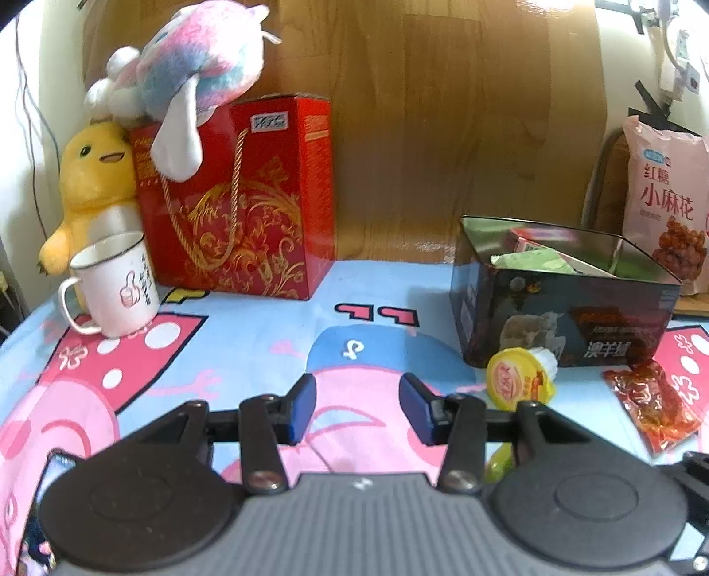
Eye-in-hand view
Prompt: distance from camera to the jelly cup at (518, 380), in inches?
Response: 7.6

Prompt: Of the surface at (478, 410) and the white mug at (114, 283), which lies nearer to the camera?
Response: surface at (478, 410)

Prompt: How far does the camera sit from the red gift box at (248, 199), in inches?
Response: 11.1

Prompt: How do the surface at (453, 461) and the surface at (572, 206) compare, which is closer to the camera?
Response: surface at (453, 461)

